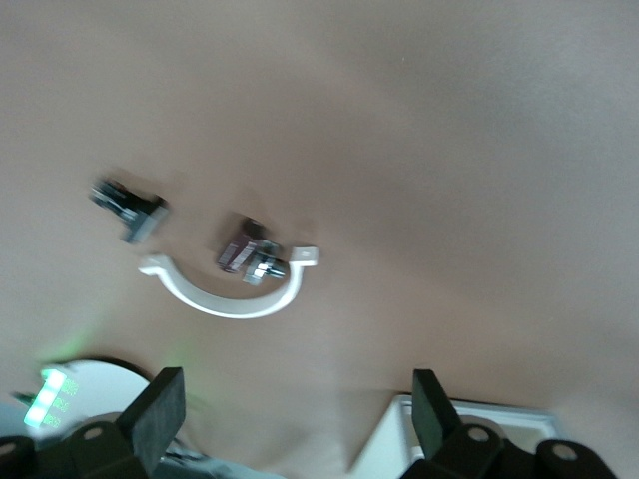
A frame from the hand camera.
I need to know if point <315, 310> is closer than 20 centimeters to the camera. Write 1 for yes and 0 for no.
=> 0
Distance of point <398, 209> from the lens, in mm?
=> 400 millimeters
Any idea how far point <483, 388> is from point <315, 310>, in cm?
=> 32.0 centimeters
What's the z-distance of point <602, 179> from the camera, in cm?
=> 37.1 centimeters
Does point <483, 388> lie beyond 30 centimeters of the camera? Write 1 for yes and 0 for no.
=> 1
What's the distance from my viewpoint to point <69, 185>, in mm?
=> 390 millimeters
